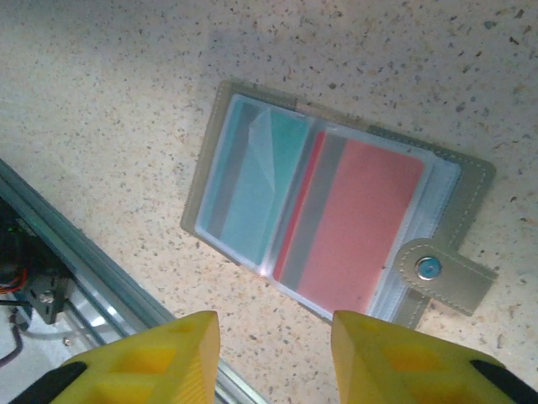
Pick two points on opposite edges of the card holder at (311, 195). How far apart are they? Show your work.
True span ≈ 10.1 cm
Edge pixels: (313, 311), (376, 127)
Apparent span = √((376 - 313)² + (311 - 127)²) = 194 px
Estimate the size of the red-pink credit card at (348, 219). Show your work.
True span ≈ 8.7 cm
Edge pixels: (321, 306), (373, 144)
Apparent span = √((373 - 321)² + (306 - 144)²) = 170 px
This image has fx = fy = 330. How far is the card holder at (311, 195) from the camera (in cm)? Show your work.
Depth = focal length × true span / apparent span = 330 × 10.1 / 194 = 17.2 cm
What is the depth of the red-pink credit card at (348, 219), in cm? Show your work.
Depth = focal length × true span / apparent span = 330 × 8.7 / 170 = 16.9 cm
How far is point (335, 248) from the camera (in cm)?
16.6
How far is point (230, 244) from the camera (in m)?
0.205
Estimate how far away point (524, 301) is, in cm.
13.3
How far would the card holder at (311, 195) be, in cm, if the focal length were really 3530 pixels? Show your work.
Depth = focal length × true span / apparent span = 3530 × 10.1 / 194 = 183.8 cm
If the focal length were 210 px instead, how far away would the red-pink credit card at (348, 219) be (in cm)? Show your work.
Depth = focal length × true span / apparent span = 210 × 8.7 / 170 = 10.7 cm
